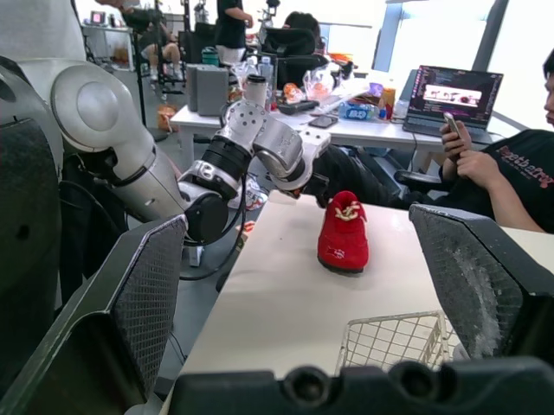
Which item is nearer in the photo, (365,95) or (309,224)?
(309,224)

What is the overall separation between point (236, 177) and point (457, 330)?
359 millimetres

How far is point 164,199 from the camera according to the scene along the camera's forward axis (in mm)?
358

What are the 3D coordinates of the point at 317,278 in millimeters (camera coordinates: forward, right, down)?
(484, 58, 102)

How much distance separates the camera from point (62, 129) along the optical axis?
25.5cm

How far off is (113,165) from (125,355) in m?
0.288

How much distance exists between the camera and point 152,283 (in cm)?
7.5

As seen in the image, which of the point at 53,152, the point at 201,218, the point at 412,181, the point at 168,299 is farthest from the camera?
the point at 412,181

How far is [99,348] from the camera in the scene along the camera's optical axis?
6.1 centimetres

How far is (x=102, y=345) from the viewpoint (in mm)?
61

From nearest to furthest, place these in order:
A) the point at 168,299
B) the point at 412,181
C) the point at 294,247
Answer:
1. the point at 168,299
2. the point at 294,247
3. the point at 412,181

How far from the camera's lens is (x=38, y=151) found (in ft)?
0.702

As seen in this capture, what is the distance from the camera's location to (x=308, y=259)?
0.519 metres

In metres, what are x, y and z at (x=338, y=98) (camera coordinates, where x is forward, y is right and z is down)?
(1.415, 0.261, -0.453)

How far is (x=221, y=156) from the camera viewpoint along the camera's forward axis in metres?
0.411

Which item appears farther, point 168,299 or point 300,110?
point 300,110

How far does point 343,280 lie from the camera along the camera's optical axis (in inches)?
19.20

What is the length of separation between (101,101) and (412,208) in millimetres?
265

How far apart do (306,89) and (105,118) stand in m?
1.326

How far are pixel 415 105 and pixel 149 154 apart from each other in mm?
1264

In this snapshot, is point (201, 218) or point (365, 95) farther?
point (365, 95)

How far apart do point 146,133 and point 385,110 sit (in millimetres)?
1202

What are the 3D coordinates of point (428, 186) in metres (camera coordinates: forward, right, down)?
(1.104, 0.496, -0.069)
